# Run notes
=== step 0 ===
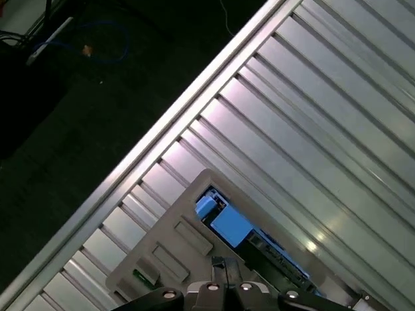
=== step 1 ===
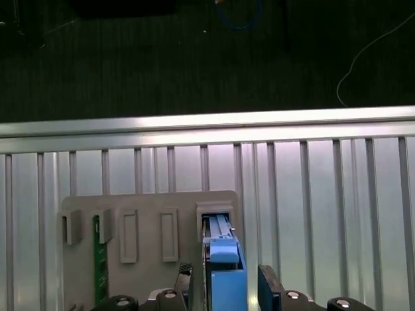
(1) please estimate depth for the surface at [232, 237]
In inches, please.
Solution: ~7.2 in.
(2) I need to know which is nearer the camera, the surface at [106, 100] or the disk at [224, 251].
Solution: The disk at [224, 251].
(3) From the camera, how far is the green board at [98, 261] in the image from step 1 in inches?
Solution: ~11.1 in.
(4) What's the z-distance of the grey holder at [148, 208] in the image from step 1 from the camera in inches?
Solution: ~11.9 in.
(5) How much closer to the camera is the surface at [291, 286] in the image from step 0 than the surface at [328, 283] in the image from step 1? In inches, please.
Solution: 4.3 in.
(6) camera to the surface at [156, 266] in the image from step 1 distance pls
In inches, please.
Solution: ~11.7 in.
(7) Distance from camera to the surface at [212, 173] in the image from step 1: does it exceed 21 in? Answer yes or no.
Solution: No.
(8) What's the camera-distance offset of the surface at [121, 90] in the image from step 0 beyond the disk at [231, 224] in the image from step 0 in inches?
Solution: ~38.6 in.
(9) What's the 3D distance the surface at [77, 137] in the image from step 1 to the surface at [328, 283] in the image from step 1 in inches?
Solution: ~13.7 in.
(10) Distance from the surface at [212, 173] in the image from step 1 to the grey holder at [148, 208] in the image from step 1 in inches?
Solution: ~3.3 in.
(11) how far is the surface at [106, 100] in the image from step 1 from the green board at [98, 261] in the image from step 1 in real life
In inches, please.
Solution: ~39.0 in.
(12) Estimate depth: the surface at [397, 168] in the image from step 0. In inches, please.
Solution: ~14.1 in.
